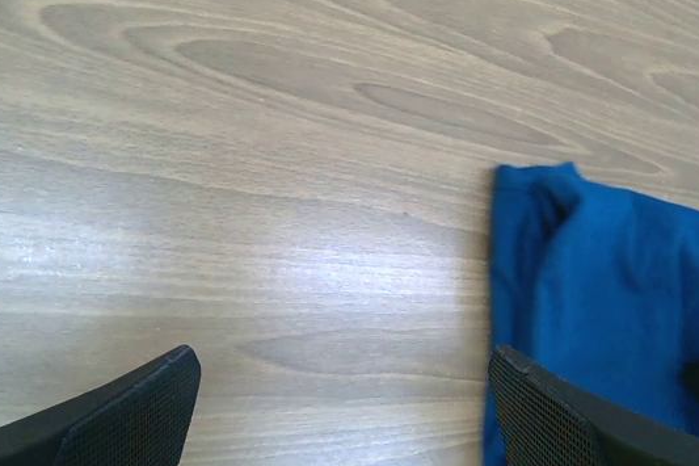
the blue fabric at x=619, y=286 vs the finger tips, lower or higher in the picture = higher
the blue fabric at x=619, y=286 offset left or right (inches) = 7.4 to the right
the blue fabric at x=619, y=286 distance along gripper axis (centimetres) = 15.3
